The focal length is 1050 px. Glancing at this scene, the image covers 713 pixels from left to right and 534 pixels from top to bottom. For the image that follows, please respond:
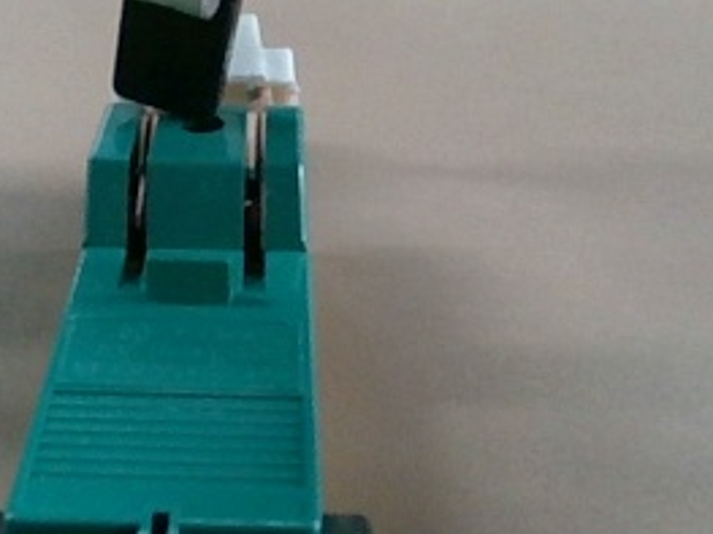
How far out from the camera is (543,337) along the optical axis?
0.232m

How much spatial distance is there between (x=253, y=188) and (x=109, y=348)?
4.6cm

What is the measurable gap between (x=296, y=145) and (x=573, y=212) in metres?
0.107

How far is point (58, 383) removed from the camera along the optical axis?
0.524 feet

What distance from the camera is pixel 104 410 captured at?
15.6 centimetres

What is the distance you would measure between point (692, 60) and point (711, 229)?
0.437 feet

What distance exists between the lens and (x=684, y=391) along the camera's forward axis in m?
0.219

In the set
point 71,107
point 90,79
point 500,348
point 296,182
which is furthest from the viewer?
point 90,79

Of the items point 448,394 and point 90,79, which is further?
point 90,79

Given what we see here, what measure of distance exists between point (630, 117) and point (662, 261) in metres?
0.092

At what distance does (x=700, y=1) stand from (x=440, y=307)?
0.915 feet

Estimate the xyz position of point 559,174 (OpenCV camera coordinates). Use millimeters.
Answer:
(57, -26, 303)

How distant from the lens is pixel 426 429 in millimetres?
203

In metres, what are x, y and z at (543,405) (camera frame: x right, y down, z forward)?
(0.036, 0.027, 0.211)

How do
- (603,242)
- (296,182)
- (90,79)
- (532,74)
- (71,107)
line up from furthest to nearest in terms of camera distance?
(532,74), (90,79), (71,107), (603,242), (296,182)

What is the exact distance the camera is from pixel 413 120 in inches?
13.02

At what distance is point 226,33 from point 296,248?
41 mm

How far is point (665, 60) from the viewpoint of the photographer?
389mm

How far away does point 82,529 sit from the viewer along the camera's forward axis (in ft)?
0.453

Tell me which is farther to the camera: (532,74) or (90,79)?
(532,74)

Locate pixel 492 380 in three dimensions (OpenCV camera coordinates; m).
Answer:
(0.027, 0.023, 0.217)

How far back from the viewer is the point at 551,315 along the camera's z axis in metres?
0.239

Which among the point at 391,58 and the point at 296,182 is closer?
the point at 296,182
